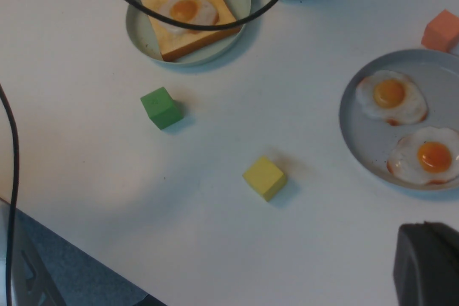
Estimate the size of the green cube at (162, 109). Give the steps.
Actual size ≈ 4.8 cm
Edges: (153, 91), (170, 125)
Size in pixels = √((170 − 153)² + (125 − 91)²) = 38 px
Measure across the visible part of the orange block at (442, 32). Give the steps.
Actual size ≈ 4.6 cm
Edges: (428, 23), (458, 42)
Size in pixels = √((458 − 428)² + (42 − 23)²) = 36 px
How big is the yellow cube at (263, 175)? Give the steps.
Actual size ≈ 4.3 cm
Edges: (252, 164), (278, 191)
Size in pixels = √((278 − 252)² + (191 − 164)²) = 37 px
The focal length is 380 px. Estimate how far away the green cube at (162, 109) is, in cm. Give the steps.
Depth = focal length × actual size ÷ size in pixels = 380 × 4.8 ÷ 38 = 48.0 cm
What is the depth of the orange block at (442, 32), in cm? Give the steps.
Depth = focal length × actual size ÷ size in pixels = 380 × 4.6 ÷ 36 = 48.6 cm
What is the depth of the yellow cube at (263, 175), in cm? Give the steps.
Depth = focal length × actual size ÷ size in pixels = 380 × 4.3 ÷ 37 = 44.2 cm
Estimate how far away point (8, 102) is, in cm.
57.3
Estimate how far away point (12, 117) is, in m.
0.556
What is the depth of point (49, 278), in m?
0.571
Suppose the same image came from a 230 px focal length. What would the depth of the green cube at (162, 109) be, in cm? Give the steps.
Depth = focal length × actual size ÷ size in pixels = 230 × 4.8 ÷ 38 = 29.1 cm
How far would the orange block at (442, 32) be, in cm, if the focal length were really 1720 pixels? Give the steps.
Depth = focal length × actual size ÷ size in pixels = 1720 × 4.6 ÷ 36 = 219.8 cm
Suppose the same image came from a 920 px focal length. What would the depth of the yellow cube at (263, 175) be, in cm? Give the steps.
Depth = focal length × actual size ÷ size in pixels = 920 × 4.3 ÷ 37 = 106.9 cm
